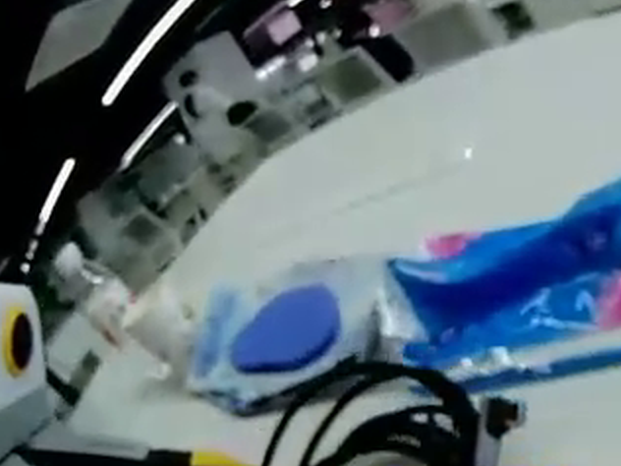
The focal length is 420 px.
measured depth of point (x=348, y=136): 0.792 meters
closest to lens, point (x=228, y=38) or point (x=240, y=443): Point (x=240, y=443)
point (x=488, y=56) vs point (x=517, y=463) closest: Point (x=517, y=463)
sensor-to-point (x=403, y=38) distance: 2.006 meters
